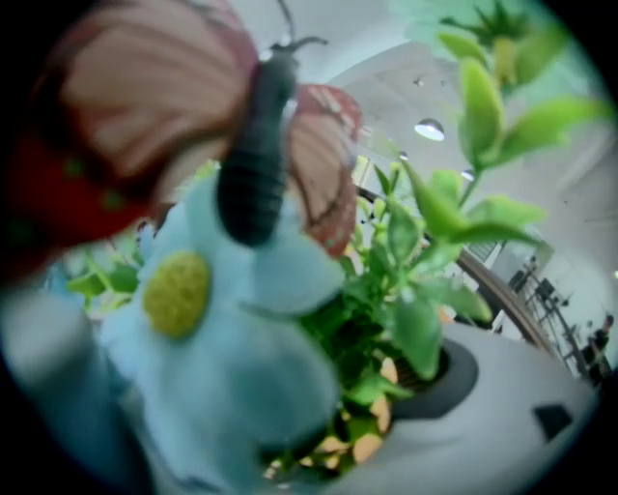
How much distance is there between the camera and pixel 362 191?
1.015 metres

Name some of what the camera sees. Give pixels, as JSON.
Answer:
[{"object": "flowers", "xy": [192, 300]}, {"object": "toy butterfly", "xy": [254, 145]}]
